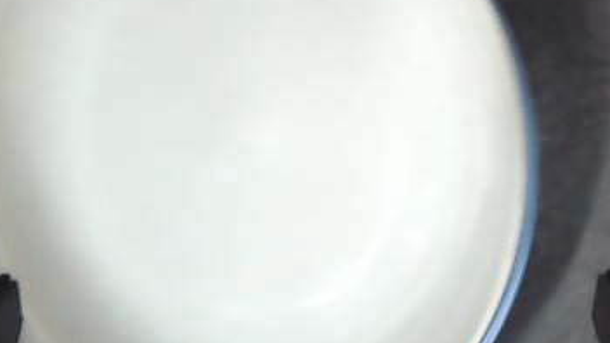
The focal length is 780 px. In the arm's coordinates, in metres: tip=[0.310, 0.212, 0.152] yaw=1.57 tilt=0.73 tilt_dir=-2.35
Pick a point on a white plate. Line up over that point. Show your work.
White plate: at (248, 151)
Where the gripper would land: (506, 260)
Error right in the picture ~ -0.090 m
Error up in the picture ~ 0.031 m
Picture right, in the arm's axes = (cos(yaw), sin(yaw)) = (cos(1.57), sin(1.57)) = (0.001, 1.000)
Picture up, in the arm's axes = (-sin(yaw), cos(yaw)) = (-1.000, 0.001)
Move = error right * picture right + error up * picture up = -0.090 * (0.001, 1.000) + 0.031 * (-1.000, 0.001) = (-0.031, -0.090) m
Goal = tip + move = (0.310, 0.212) + (-0.031, -0.090) = (0.279, 0.122) m
Length of the move = sqrt((-0.031)**2 + (-0.090)**2) = 0.095 m
Lined up before moving (within 0.02 m)? 0.095 >= 0.02, so no
